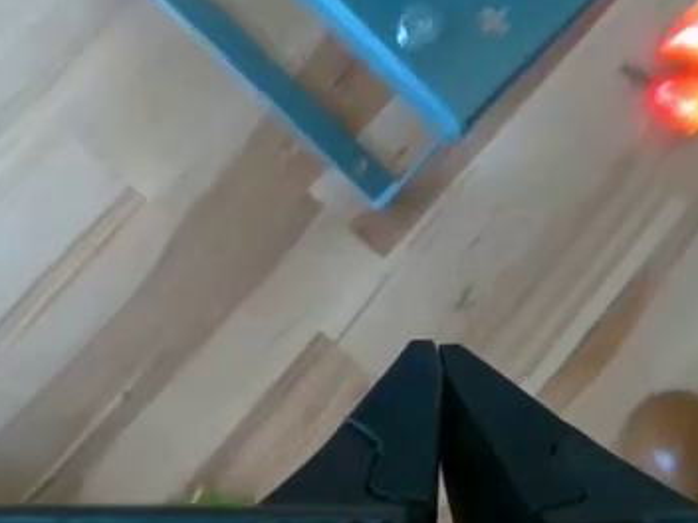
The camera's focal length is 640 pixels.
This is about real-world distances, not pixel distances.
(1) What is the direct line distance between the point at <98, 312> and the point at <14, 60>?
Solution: Roughly 11.0 centimeters.
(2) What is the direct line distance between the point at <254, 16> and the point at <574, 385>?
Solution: Roughly 21.1 centimeters.
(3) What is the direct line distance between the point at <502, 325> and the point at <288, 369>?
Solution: Roughly 9.3 centimeters.
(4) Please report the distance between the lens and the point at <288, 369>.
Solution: Roughly 26.6 centimeters.
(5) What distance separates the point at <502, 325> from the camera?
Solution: Roughly 27.5 centimeters.
